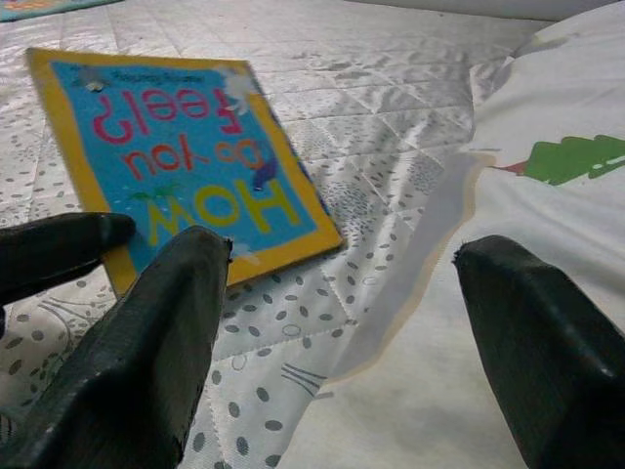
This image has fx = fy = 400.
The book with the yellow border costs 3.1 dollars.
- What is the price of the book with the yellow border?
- The book costs 3.1 dollars.
- From the camera's point of view, which is nearer: the surface at (485, 303) or the surface at (300, 182)?
- The surface at (485, 303)
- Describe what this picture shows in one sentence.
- Black gripper fingers are held over pale patterned fabric, where a blue book with a yellow border lies upside down to the camera.
- Could you estimate how far the book cover @ (187, 186) is from the camera, in inches? No need to be exact.
- 11 in
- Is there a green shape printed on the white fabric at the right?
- Yes, a green shape is printed on it.
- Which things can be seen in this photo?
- A book, patterned quilted fabric, white printed fabric, black gripper fingers
